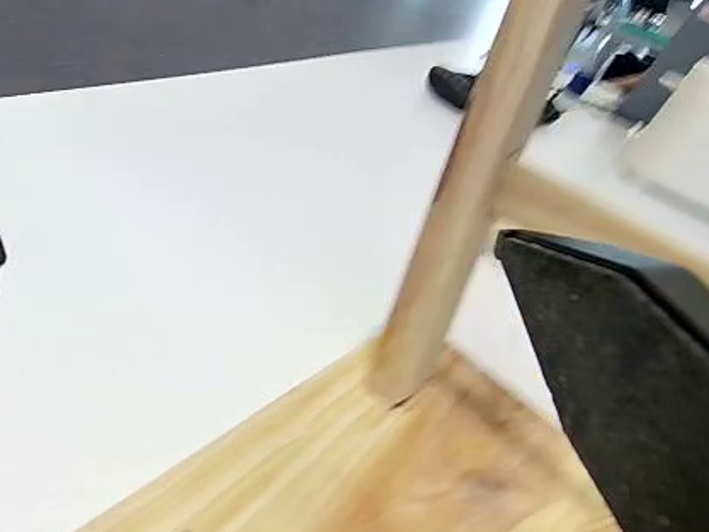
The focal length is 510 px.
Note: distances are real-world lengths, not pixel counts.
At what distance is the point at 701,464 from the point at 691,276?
23mm

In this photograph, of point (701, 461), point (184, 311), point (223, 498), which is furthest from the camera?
point (184, 311)

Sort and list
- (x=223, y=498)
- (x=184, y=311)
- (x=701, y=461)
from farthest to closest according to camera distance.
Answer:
(x=184, y=311)
(x=223, y=498)
(x=701, y=461)

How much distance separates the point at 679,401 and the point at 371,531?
15.6 centimetres

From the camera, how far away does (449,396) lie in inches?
10.25

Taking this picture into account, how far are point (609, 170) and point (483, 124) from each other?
566 millimetres

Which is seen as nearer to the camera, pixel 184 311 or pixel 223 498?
pixel 223 498

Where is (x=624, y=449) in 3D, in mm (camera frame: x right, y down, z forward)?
(34, 23, 73)

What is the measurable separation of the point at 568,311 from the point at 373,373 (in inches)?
6.93

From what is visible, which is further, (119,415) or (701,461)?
(119,415)

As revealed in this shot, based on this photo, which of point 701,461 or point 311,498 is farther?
point 311,498

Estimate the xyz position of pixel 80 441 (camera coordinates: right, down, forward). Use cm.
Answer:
(-10.7, 6.9, 19.4)

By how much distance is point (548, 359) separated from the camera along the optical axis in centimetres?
8.7

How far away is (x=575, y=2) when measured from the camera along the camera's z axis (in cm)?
17.1

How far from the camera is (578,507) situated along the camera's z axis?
0.773 feet

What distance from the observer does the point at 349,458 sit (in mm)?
214

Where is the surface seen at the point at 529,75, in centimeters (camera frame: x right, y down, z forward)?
(5.7, -6.4, 17.7)

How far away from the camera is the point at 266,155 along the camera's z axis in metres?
0.41

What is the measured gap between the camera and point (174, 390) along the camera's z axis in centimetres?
22.4

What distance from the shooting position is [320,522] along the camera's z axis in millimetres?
191

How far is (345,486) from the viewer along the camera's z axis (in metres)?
0.20

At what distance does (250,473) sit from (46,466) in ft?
0.25

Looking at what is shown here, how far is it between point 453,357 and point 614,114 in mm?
811
